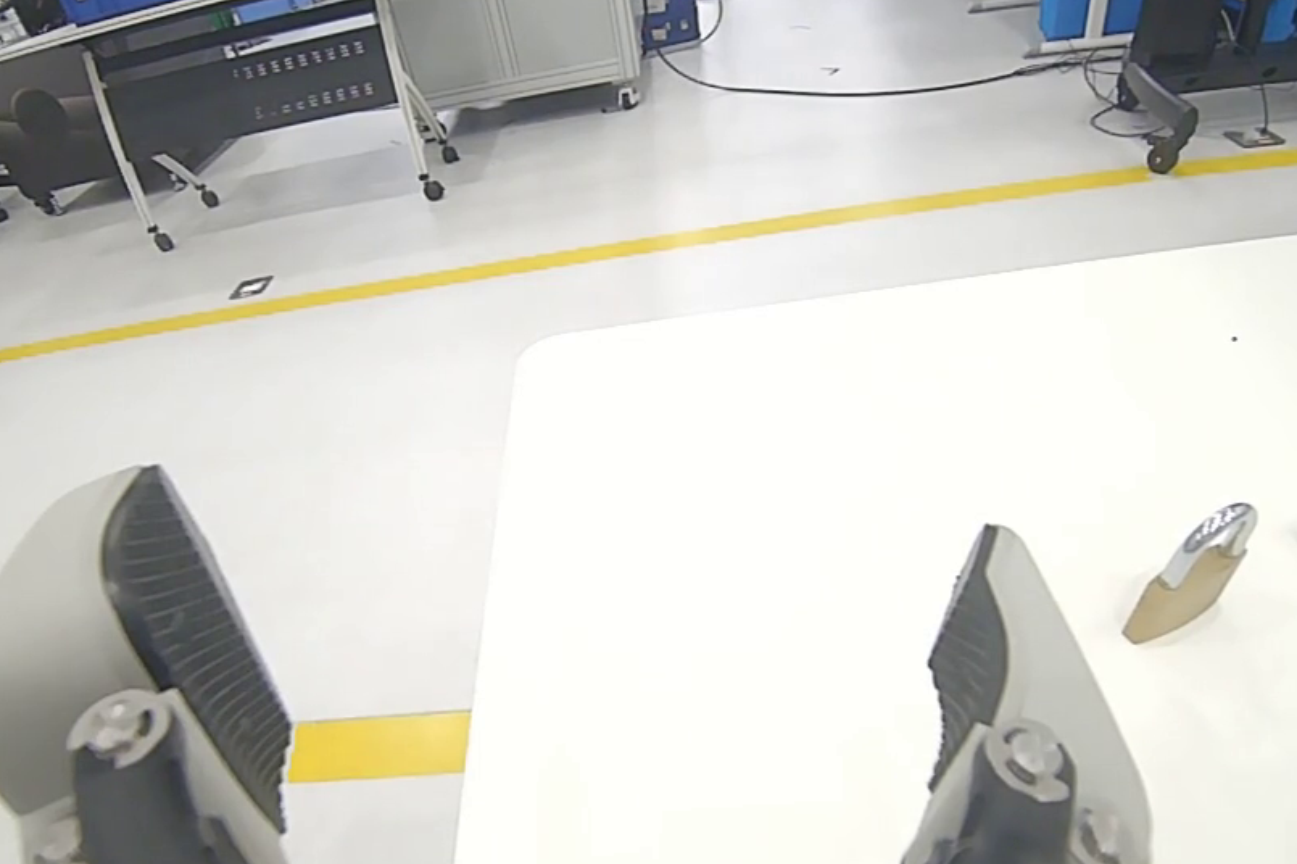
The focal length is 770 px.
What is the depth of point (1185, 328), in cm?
42.5
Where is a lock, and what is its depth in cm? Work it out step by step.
Position in the image: (1173, 608)
Edges: (1140, 642), (1253, 507)
Size in pixels = sqrt((1253 - 1140)**2 + (642 - 507)**2) = 176 px
Real size ~ 6.5 cm
Distance from the camera = focal length * real size / size in pixels = 770 * 6.5 / 176 = 28.4 cm
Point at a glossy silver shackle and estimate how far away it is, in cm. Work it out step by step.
Position in the image: (1228, 527)
Edges: (1171, 587), (1252, 506)
Size in pixels = sqrt((1252 - 1171)**2 + (587 - 506)**2) = 115 px
Real size ~ 4.1 cm
Distance from the camera = focal length * real size / size in pixels = 770 * 4.1 / 115 = 27.5 cm
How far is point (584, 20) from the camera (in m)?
2.85
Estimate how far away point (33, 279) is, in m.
2.80
